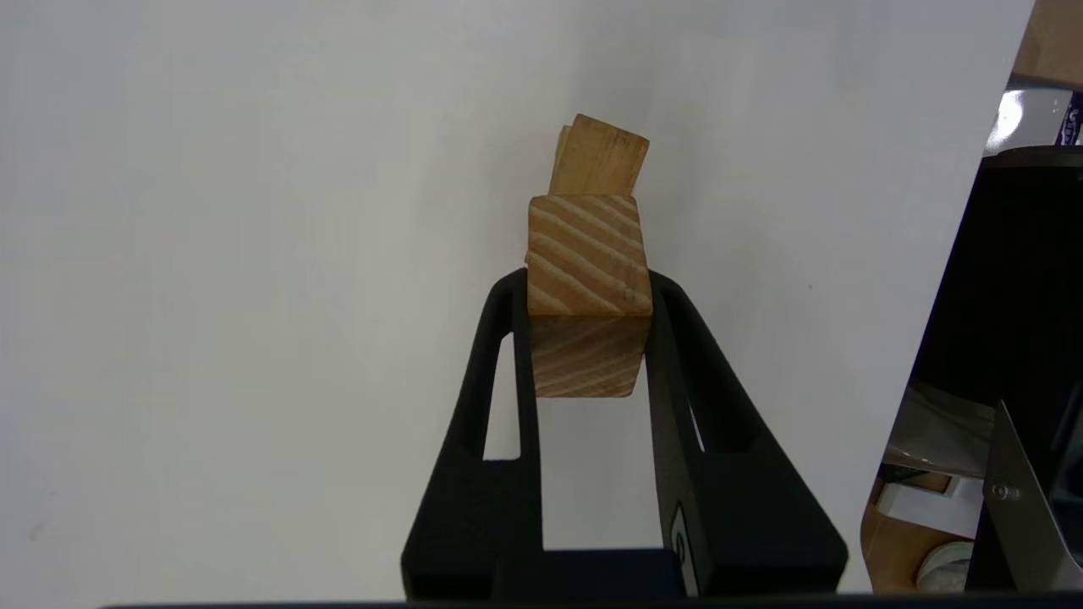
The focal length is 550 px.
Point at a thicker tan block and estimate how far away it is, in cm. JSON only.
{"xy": [588, 280], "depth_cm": 11.3}
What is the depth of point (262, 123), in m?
0.234
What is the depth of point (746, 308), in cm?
26.3
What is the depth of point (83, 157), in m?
0.233
